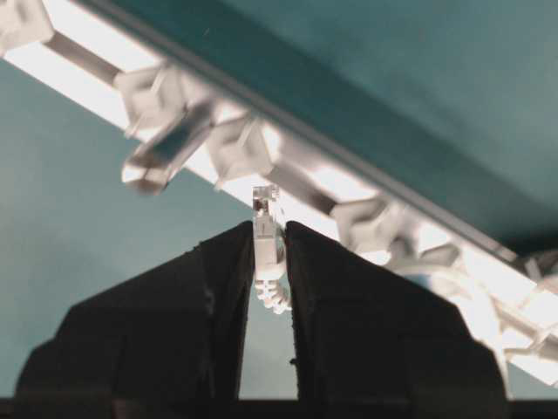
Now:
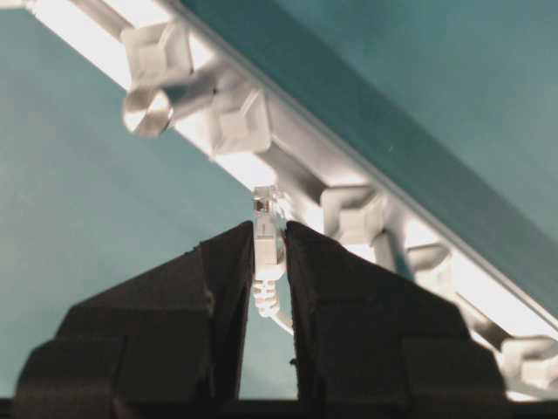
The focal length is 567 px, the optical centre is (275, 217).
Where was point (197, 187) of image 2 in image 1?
[32, 94]
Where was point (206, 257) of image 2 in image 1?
on the gripper
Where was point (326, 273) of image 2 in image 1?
on the gripper
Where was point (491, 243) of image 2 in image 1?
[325, 114]
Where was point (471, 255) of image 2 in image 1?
[286, 124]
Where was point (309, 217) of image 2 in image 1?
[114, 103]
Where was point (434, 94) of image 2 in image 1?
out of view
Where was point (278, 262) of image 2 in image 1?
moved
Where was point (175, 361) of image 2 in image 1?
on the gripper
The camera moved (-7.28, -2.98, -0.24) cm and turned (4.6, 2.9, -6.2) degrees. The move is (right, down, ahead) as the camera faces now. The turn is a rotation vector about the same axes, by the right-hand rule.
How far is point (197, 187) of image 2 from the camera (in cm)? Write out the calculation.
Same point in image 1: (32, 94)
Lens distortion: small
Corrected for the turn = (32, 94) rotated by (-4.6, -2.9, 6.2) degrees = (14, 112)
Disparity in x = 14 - 197 = -183 px
Pixels from centre = 14 - 275 = -261 px
Depth = (focal length * move right - pixels from centre * move ahead) / disparity = (567 * (-7.28) - (-261) * (-0.24)) / (-183) = (-4127.76 - 62.64) / (-183) = -4190.4 / (-183) = 22.9 cm
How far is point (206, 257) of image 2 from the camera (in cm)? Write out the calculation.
Same point in image 1: it moves with the camera, so can't triangulate
Depth by eye: about 11.2 cm
